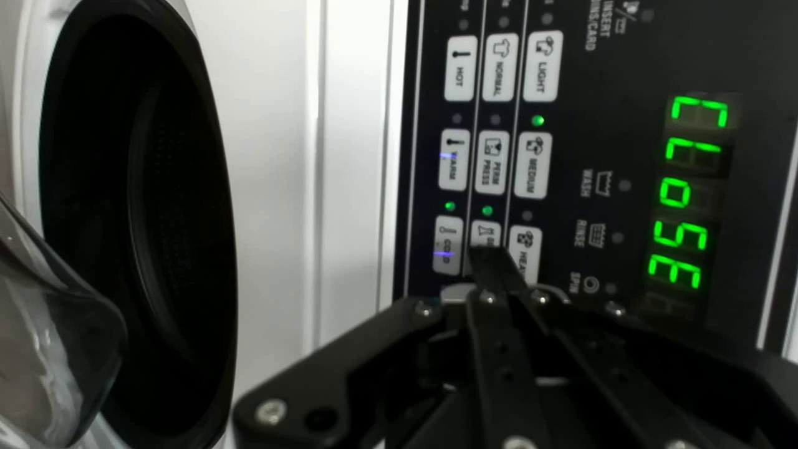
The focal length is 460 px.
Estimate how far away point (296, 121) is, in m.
0.242
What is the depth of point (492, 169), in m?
0.186
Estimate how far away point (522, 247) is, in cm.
18.2
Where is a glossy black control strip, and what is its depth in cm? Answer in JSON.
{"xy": [605, 111], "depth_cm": 16.3}
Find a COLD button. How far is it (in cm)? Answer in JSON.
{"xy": [447, 245], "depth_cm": 20.0}
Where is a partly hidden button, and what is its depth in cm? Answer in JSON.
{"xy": [530, 249], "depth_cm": 18.1}
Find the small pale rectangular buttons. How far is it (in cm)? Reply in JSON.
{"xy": [493, 163], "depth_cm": 18.6}
